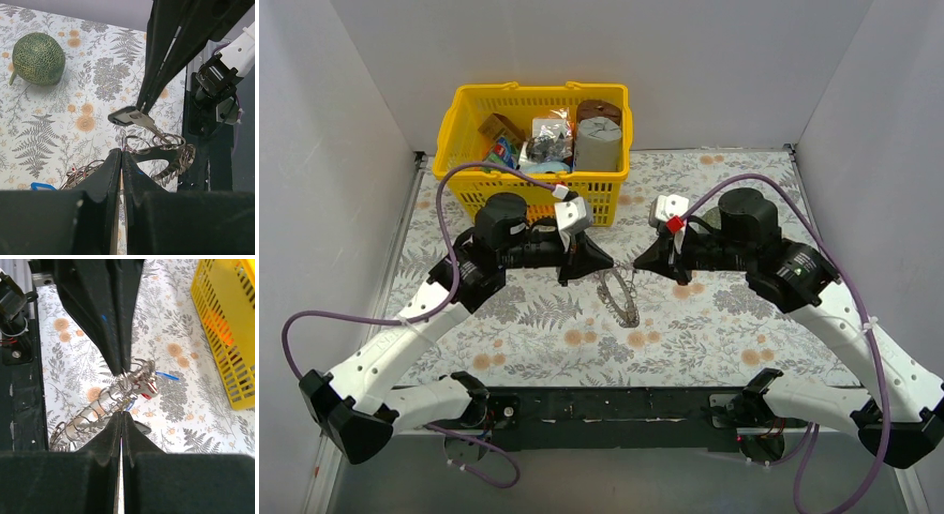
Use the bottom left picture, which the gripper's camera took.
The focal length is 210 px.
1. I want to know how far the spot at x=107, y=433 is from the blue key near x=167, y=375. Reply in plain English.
A straight line from the spot at x=107, y=433 to the blue key near x=167, y=375 would be 44 cm long.
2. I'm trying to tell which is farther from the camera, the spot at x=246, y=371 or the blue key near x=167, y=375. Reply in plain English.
As for the spot at x=246, y=371 and the blue key near x=167, y=375, the farther away is the blue key near x=167, y=375.
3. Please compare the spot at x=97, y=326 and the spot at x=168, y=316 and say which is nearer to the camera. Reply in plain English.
In this photo, of the spot at x=97, y=326 and the spot at x=168, y=316, the one closer to the camera is the spot at x=97, y=326.
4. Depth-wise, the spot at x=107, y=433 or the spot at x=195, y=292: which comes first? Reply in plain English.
Of the spot at x=107, y=433 and the spot at x=195, y=292, the camera is closer to the spot at x=107, y=433.
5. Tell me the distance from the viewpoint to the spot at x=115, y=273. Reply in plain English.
The camera is separated from the spot at x=115, y=273 by 13 cm.
